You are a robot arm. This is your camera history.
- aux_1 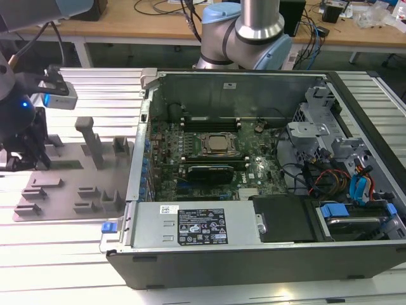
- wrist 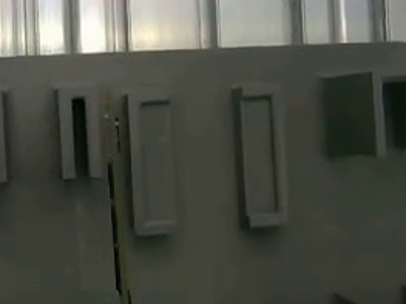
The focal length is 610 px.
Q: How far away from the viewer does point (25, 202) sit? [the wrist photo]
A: Depth: 24.5 cm.
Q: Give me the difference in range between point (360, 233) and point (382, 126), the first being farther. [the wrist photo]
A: Around 4.2 cm, I think.
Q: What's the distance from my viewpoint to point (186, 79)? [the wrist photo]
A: That's 26.1 cm.
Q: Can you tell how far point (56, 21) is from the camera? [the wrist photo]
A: Approximately 25.3 cm.
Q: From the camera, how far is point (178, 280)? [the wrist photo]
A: Looks like 26.4 cm.
